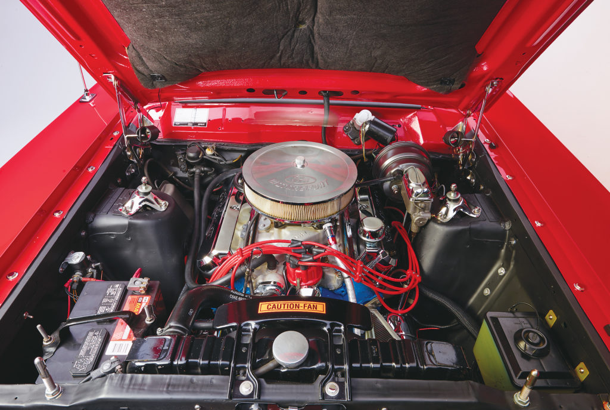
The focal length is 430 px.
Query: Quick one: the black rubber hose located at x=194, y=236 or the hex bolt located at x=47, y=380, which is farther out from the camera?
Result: black rubber hose
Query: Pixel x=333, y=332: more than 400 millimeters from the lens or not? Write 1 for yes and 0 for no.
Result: 1
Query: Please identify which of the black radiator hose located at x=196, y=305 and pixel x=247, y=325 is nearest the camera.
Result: pixel x=247, y=325
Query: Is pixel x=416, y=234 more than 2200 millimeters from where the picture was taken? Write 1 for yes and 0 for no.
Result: 0
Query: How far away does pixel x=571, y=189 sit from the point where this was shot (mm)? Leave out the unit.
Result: 1173
